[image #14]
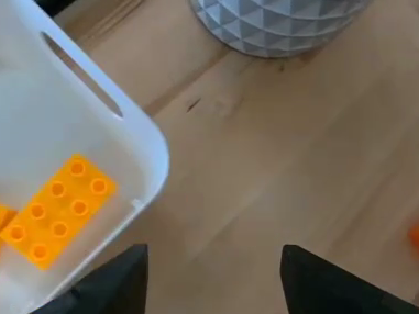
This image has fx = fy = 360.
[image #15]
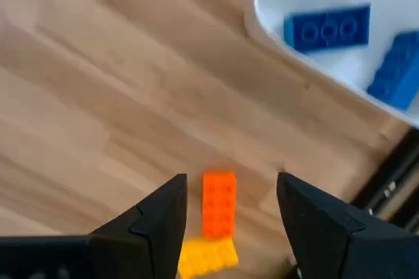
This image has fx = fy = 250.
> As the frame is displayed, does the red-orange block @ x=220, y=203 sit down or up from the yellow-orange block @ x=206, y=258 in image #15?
Up.
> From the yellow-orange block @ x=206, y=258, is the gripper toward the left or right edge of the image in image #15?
Right.
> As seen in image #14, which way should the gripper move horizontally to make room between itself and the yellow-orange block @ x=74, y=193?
Right.
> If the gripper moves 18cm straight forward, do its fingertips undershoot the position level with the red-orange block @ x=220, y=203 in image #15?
No.
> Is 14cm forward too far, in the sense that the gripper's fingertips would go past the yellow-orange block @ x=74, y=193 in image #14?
Yes.
